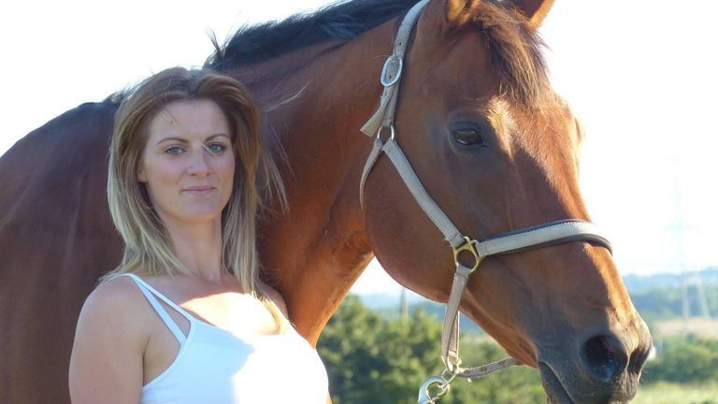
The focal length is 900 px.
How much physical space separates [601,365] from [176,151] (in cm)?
165

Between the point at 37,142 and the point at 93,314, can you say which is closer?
the point at 93,314

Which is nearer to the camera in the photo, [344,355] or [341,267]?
[341,267]

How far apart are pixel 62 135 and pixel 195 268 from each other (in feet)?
3.63

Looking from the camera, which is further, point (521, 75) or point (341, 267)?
point (341, 267)

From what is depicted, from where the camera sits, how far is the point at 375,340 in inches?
1006

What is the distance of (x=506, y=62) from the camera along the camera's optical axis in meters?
3.31

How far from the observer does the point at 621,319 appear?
2.88 metres

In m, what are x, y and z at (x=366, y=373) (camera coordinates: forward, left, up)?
(24.34, -0.21, -4.64)

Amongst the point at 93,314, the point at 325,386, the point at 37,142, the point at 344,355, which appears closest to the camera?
the point at 93,314

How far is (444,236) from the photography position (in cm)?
331

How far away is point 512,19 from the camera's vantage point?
348 centimetres

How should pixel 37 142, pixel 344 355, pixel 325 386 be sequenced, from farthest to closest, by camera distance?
1. pixel 344 355
2. pixel 37 142
3. pixel 325 386

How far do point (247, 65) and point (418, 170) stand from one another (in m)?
1.21

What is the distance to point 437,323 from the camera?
27.4 m

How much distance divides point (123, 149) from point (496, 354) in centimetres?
2467

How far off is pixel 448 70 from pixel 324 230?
2.97 ft

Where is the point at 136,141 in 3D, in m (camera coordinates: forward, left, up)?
(3.27, 0.81, 0.22)

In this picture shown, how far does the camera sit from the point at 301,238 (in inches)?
153

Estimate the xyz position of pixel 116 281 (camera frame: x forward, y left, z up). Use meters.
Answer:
(2.95, 0.79, -0.26)

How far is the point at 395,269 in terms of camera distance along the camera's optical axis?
3527mm

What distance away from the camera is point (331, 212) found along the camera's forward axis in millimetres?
3846

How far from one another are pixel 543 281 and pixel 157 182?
1401 millimetres
